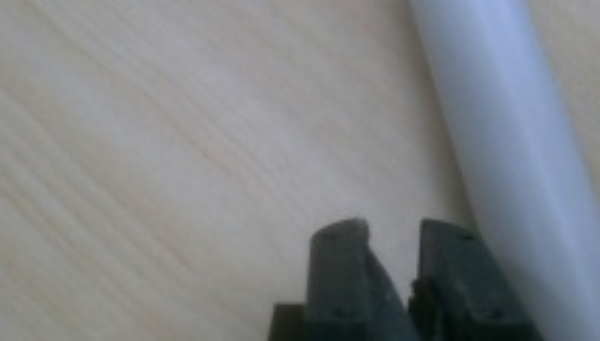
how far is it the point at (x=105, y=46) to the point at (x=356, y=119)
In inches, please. Approximately 2.6 inches.
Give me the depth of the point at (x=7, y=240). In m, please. Approximately 0.140 metres.
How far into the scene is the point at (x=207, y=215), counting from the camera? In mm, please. Approximately 143 millimetres.
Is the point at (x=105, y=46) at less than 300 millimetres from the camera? Yes.
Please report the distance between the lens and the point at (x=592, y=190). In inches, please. Approximately 5.8 inches.
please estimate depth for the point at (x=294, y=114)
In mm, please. Approximately 154 millimetres.
